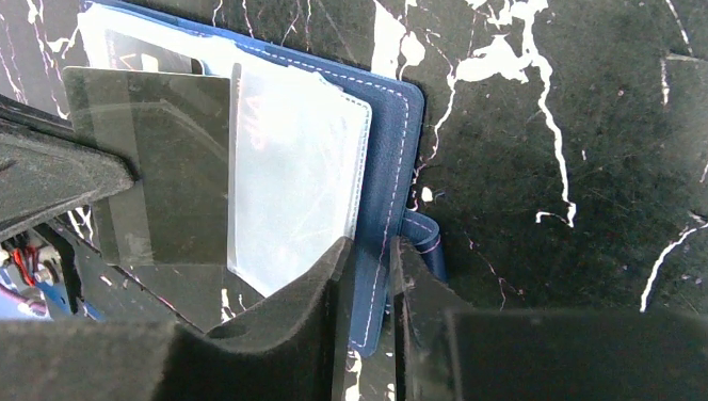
point (2,166) depth value = 6.3 inches
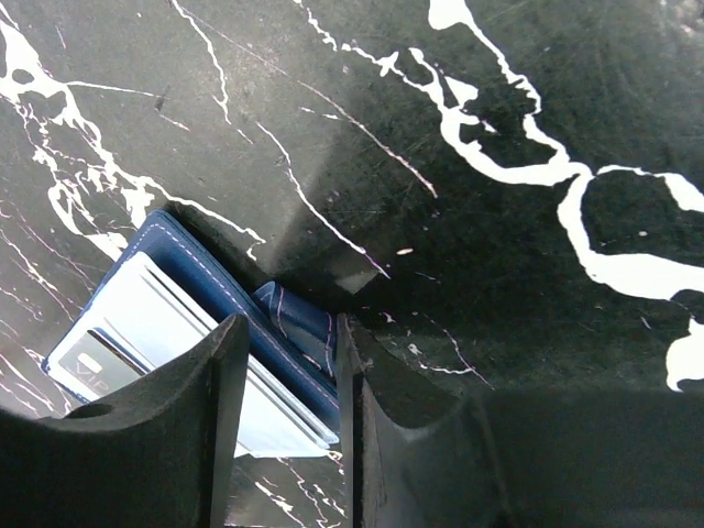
point (370,70) depth value = 4.0 inches
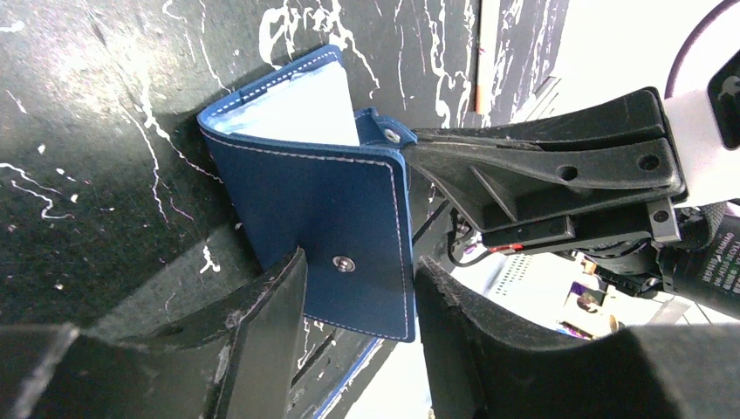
point (354,59) depth value = 7.7 inches
